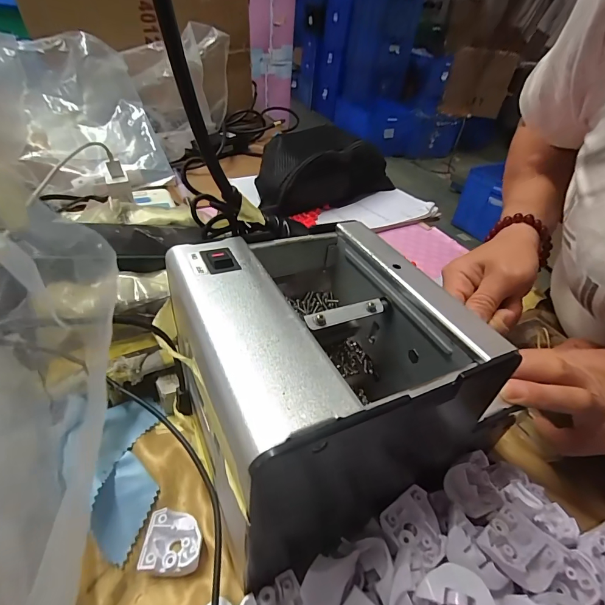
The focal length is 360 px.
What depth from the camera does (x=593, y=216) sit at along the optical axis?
23.8 cm

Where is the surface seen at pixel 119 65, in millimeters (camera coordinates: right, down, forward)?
(-279, -361, 552)

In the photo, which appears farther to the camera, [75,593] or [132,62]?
[132,62]

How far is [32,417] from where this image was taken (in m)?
0.222

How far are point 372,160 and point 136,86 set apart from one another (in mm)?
422

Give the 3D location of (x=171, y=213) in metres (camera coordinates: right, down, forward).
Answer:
(-0.131, -0.089, 0.360)

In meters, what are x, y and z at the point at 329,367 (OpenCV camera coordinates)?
(0.010, 0.024, 0.133)

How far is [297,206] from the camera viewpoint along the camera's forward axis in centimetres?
53.8

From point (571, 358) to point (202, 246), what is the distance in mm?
261

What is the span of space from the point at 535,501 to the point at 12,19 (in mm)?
2198

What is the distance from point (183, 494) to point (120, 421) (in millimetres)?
66

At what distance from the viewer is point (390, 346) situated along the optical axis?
8.05 inches

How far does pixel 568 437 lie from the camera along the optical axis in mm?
242

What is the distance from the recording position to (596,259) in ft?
0.777

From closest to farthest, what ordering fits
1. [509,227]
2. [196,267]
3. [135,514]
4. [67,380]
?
[196,267] → [135,514] → [67,380] → [509,227]

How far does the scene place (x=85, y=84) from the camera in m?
0.553

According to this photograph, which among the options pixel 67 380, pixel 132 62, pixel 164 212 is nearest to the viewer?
pixel 67 380

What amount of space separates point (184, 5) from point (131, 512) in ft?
2.754

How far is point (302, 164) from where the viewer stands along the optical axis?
20.20 inches

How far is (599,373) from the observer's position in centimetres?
24.5

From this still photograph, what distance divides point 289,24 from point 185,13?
1766 millimetres

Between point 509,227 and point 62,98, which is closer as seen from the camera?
point 509,227

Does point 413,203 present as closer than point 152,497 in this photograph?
No
